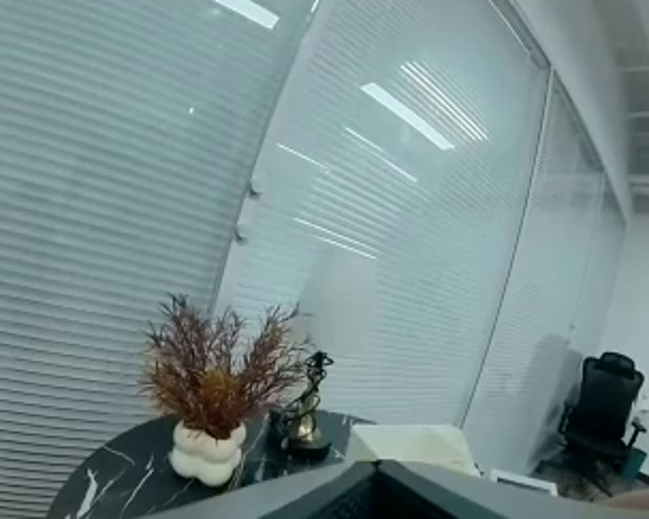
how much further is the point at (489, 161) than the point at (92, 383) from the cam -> about 547 mm
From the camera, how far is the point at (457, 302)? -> about 1084 mm
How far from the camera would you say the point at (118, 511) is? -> about 290 mm
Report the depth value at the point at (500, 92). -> about 1096 mm
